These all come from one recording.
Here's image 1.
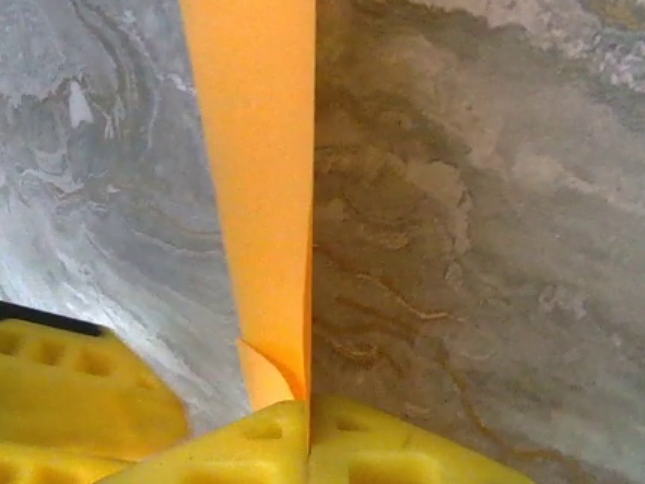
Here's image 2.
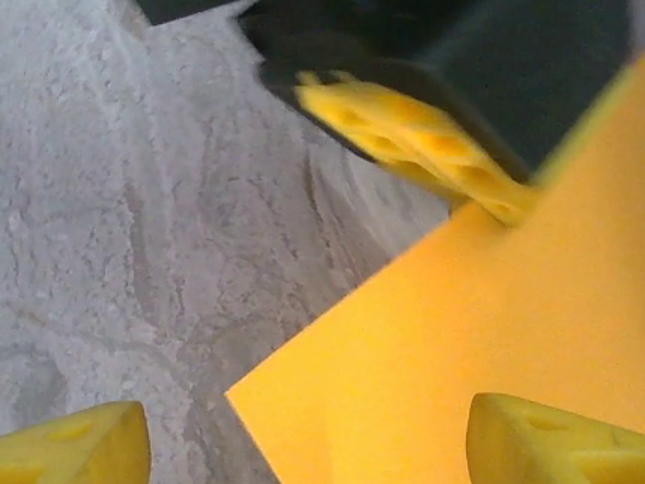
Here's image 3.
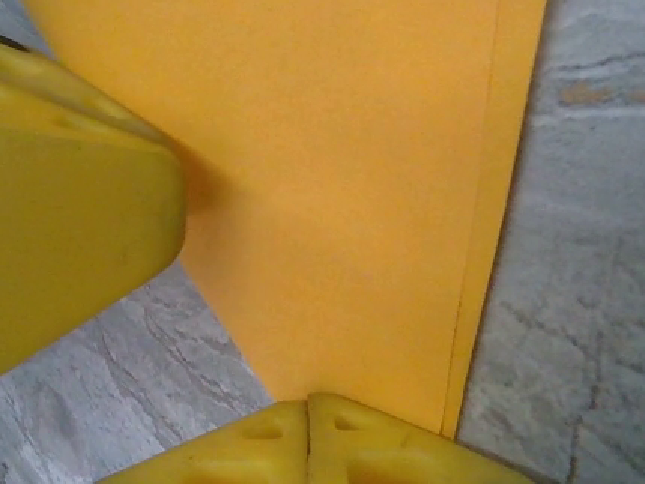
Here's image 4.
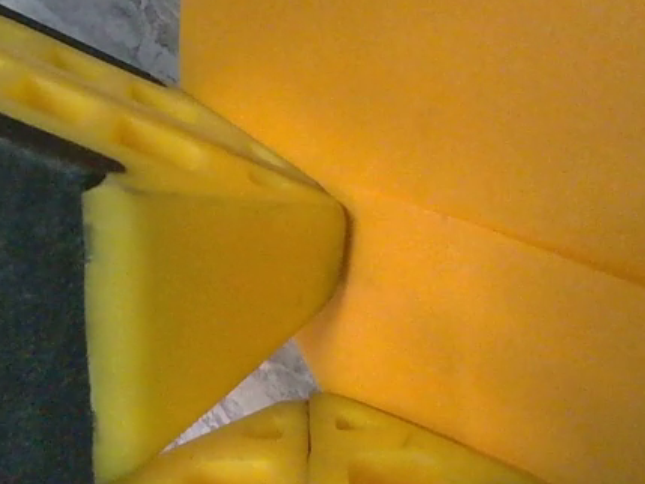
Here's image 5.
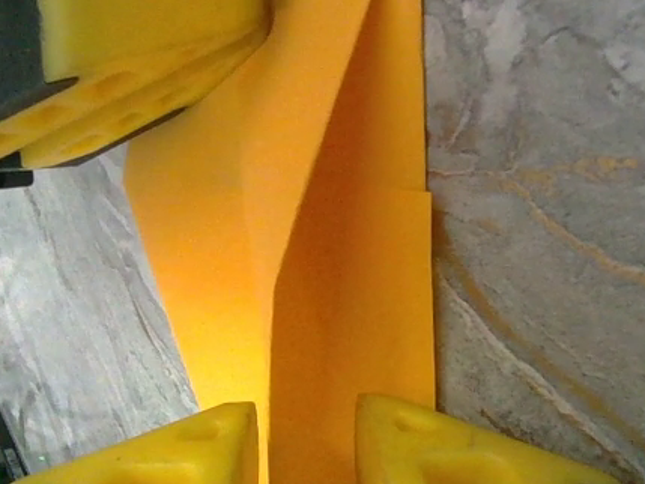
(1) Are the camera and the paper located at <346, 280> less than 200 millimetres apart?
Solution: yes
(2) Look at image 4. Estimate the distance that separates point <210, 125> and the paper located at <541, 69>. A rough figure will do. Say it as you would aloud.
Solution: forty-six millimetres
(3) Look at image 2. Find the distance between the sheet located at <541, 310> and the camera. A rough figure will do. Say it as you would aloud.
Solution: one hundred forty-five millimetres
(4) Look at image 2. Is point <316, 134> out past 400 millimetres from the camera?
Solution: no
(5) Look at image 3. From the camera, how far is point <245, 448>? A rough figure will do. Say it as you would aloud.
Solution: seventy-five millimetres
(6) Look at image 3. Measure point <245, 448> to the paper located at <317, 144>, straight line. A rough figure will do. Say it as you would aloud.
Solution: thirty-nine millimetres
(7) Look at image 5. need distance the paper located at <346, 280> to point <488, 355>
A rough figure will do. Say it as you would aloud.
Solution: twenty-seven millimetres
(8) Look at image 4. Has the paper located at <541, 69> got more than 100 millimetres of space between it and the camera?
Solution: no
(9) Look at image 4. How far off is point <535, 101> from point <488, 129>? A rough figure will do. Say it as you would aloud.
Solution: six millimetres
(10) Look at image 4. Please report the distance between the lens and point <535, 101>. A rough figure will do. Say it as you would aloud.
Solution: sixty-three millimetres
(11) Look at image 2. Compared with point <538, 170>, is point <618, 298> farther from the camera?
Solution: yes
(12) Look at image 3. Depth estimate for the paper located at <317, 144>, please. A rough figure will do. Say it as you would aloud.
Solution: seventy-five millimetres
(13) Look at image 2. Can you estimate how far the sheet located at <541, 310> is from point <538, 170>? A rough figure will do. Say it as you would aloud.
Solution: fifty-three millimetres
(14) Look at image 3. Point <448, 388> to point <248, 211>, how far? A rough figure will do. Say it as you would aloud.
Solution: thirty-seven millimetres
